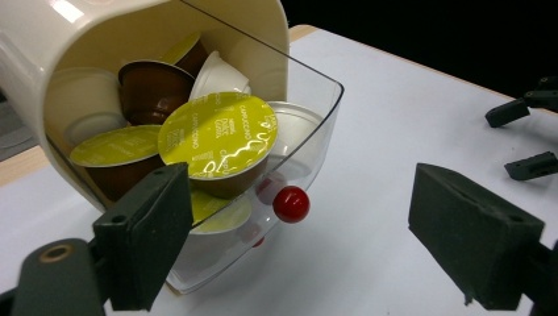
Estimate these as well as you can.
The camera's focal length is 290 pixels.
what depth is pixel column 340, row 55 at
Around 503 mm.
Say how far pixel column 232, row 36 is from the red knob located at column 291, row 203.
Around 114 mm.
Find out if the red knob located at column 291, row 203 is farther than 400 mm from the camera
No.
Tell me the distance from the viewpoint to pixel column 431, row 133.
Around 359 mm.
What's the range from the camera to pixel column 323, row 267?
Around 245 mm.
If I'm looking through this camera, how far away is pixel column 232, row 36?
Around 184 mm.
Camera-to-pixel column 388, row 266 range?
Around 245 mm.
